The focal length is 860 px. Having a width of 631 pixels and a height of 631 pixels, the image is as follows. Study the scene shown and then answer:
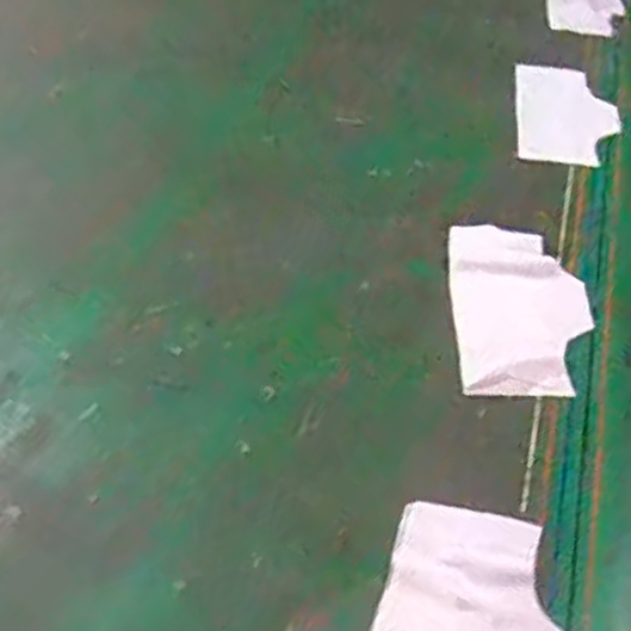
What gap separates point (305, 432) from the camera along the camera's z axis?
0.804 metres

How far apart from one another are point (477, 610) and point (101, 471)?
350mm

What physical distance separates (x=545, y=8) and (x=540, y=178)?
82.3 cm

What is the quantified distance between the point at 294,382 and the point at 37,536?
0.263m

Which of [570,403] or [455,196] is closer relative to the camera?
[570,403]

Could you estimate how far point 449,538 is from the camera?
2.247 ft

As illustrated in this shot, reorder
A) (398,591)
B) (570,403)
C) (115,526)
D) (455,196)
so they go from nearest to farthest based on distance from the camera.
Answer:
(398,591)
(115,526)
(570,403)
(455,196)

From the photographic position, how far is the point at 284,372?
2.815ft

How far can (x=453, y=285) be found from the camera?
973 mm

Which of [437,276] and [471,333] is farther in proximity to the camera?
[437,276]

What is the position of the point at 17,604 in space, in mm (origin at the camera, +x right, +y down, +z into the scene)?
(-224, 221, 674)

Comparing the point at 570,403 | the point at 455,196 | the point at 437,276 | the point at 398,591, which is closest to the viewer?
the point at 398,591

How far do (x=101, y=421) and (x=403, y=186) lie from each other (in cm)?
50.6

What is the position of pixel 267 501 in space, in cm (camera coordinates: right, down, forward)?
(-4.1, 16.1, 74.4)

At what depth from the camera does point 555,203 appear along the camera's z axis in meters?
1.169

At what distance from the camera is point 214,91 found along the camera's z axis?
4.356 feet

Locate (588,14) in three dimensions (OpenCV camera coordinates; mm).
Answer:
(556, -602, 1774)

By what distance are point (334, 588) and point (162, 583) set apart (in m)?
0.132

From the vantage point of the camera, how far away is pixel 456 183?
116.7 cm

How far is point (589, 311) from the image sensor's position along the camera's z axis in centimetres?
93.7

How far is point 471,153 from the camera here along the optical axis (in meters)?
1.179

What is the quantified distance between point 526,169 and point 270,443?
601 millimetres

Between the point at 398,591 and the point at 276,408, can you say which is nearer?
the point at 398,591
